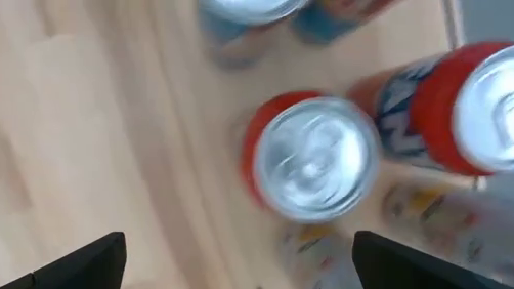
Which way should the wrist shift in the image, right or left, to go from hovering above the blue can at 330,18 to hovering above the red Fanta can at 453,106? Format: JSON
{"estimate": "right"}
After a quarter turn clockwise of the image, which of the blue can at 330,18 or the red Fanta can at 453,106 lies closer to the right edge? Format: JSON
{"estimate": "the blue can"}
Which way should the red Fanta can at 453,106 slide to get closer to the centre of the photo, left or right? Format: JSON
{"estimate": "left"}
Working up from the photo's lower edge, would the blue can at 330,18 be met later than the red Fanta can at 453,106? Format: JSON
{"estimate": "yes"}
